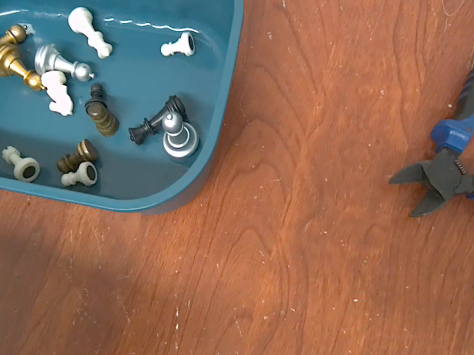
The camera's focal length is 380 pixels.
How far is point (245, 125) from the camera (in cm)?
27.2
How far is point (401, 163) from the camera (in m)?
0.25
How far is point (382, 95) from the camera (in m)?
0.26
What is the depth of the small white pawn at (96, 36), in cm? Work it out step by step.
True size ≈ 4.4 cm
Edges: (71, 11), (111, 51)
Size in pixels = √((111 - 71)² + (51 - 11)²) = 57 px
Distance = focal length · true size / size in pixels = 380 · 4.4 / 57 = 29.3 cm
